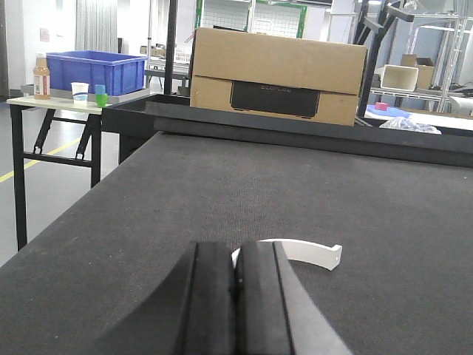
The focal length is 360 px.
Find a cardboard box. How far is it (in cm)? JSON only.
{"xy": [248, 73], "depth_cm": 96.2}
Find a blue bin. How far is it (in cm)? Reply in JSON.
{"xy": [120, 72], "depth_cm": 158.6}
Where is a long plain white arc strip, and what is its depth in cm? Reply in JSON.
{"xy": [321, 255], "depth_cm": 42.4}
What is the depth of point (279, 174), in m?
0.748
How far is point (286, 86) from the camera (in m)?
0.964
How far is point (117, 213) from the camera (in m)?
0.511
